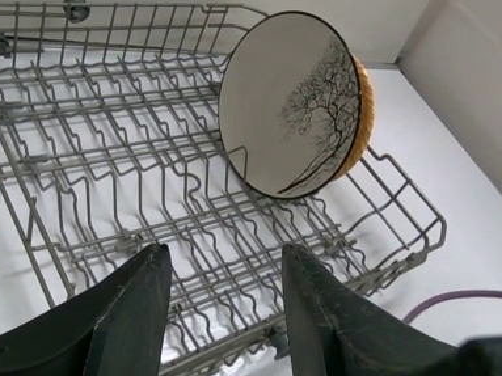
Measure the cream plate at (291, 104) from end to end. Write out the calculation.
Physical size ≈ 20.9 cm
Edges: (290, 12), (290, 197)
Apparent size = 197 - 12 = 185 px
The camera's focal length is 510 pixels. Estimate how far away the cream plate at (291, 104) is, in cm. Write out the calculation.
Distance = focal length * physical size / apparent size = 510 * 20.9 / 185 = 57.6 cm
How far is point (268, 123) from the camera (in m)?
0.63
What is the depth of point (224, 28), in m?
0.78
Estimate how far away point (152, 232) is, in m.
0.55
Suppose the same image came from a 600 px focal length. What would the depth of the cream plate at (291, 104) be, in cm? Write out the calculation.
Distance = focal length * physical size / apparent size = 600 * 20.9 / 185 = 67.8 cm
